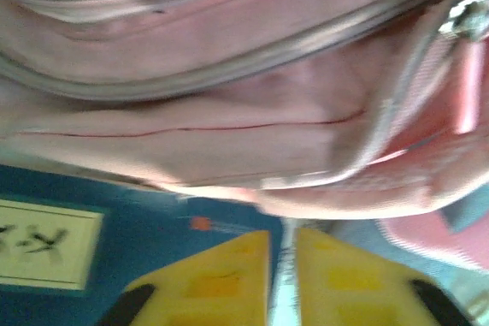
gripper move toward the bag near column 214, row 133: left: 0.9 inches, up: 0.8 inches and forward: 1.1 inches
